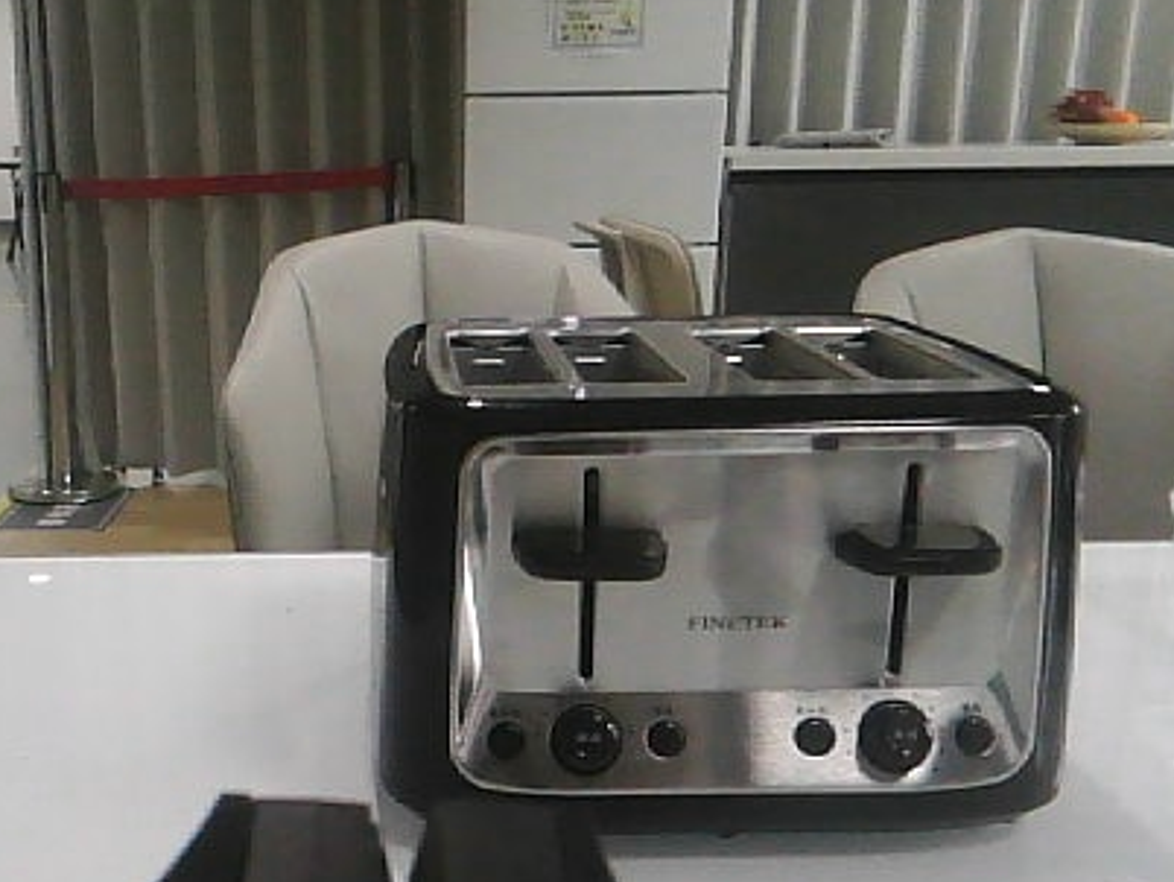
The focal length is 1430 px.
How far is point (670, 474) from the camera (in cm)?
51.0
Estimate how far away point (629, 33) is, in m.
3.223
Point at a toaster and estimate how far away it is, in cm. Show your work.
Location: (725, 570)
Edge pixels: (381, 573), (1073, 573)
Span in pixels = 1073 - 381 = 692 px
Real span ≈ 25.2 cm
Distance from the camera = focal length · real span / span in pixels = 1430 · 25.2 / 692 = 52.1 cm
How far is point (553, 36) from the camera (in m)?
3.240
